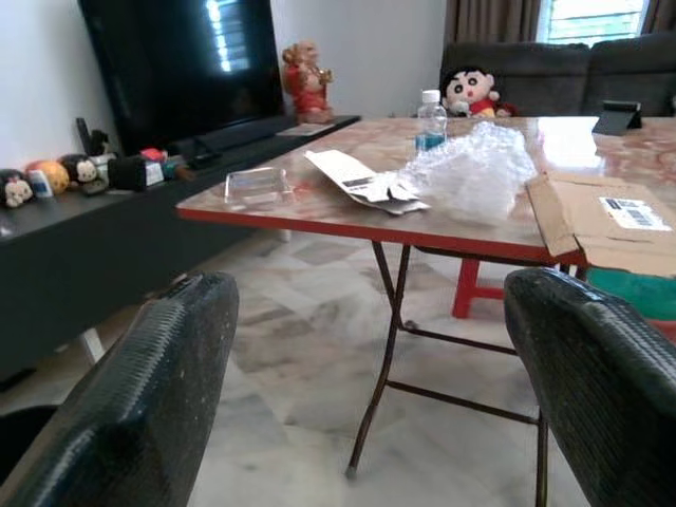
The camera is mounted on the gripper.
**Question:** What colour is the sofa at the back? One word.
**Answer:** Grey

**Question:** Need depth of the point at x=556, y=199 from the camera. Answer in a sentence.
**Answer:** From where the picture was taken, the point at x=556, y=199 is about 575 mm away.

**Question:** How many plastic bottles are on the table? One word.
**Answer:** One

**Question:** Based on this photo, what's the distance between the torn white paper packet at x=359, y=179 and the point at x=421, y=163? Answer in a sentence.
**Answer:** The 3D distance between the torn white paper packet at x=359, y=179 and the point at x=421, y=163 comes to 122 mm.

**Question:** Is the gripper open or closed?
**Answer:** It is open.

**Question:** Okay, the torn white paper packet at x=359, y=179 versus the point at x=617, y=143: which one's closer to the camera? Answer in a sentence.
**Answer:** Of the torn white paper packet at x=359, y=179 and the point at x=617, y=143, nearest the camera position is the torn white paper packet at x=359, y=179.

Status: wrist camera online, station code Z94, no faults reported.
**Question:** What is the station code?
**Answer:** The station code is Z94.

